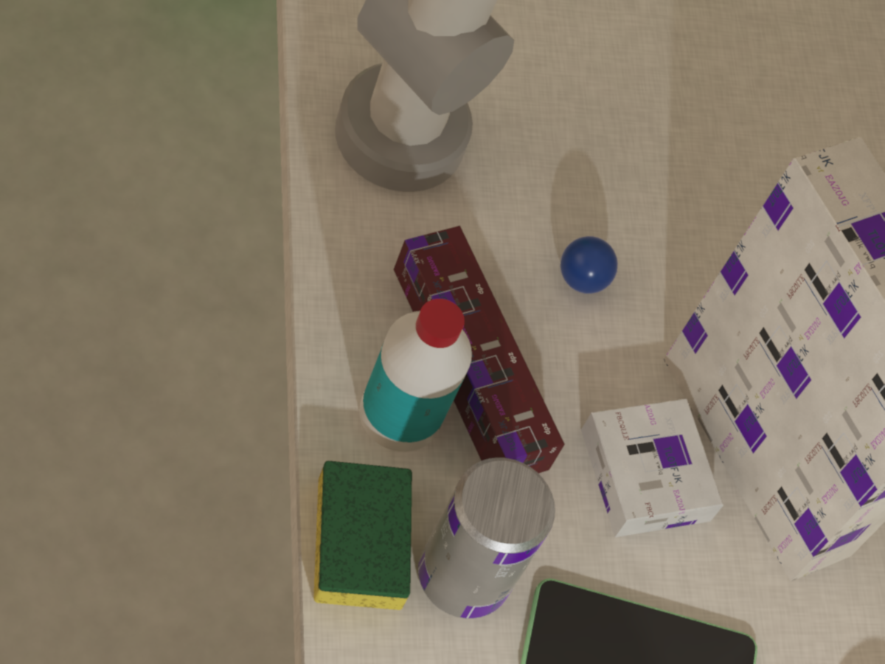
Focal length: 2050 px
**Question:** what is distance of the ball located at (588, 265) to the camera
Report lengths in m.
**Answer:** 1.51 metres

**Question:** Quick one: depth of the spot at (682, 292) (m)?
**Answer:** 1.56 metres

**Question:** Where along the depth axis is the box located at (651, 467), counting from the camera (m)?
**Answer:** 1.44 metres

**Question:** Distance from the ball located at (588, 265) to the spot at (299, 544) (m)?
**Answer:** 0.30 metres

